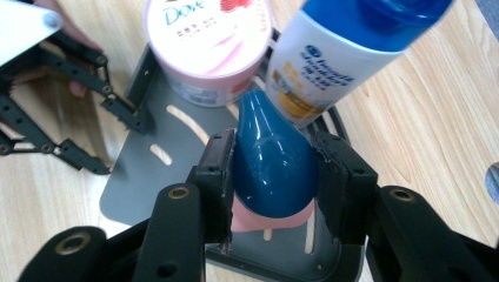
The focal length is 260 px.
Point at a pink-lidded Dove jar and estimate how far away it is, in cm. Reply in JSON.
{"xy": [206, 35], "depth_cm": 18.8}
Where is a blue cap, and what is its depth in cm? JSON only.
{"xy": [371, 21], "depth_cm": 10.4}
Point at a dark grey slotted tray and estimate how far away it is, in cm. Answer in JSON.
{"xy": [132, 181], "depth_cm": 22.9}
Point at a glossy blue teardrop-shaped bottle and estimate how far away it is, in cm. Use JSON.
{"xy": [273, 170], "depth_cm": 9.3}
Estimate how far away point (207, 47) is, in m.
0.19
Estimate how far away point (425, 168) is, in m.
0.26
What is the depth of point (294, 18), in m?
0.14
